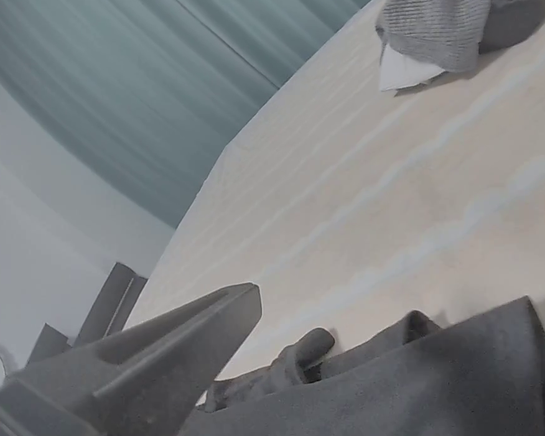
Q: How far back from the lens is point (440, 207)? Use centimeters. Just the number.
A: 16.6
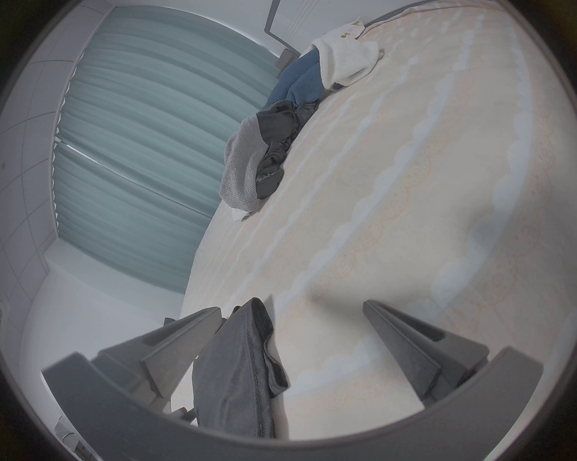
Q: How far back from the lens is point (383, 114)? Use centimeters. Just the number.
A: 12.7
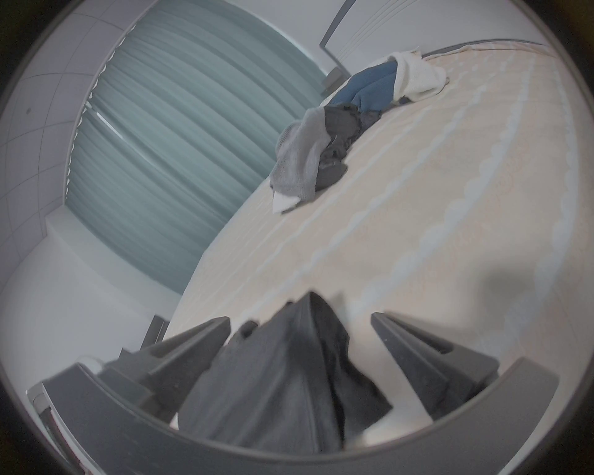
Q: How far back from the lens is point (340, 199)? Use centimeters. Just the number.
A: 21.6
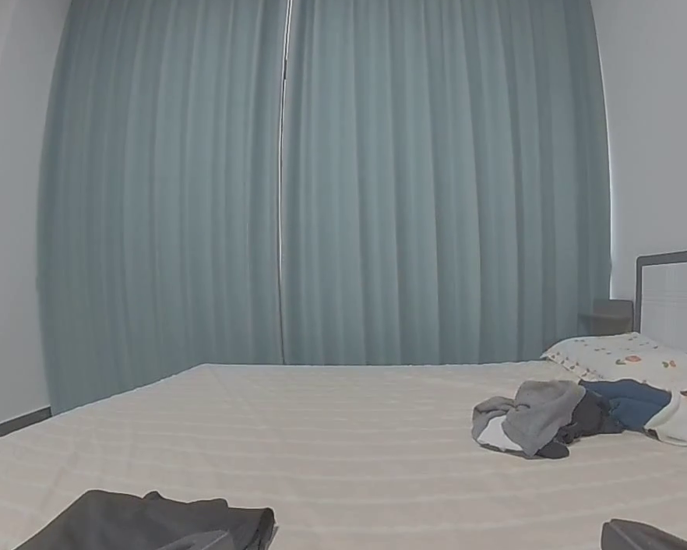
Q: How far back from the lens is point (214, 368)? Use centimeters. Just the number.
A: 170.1
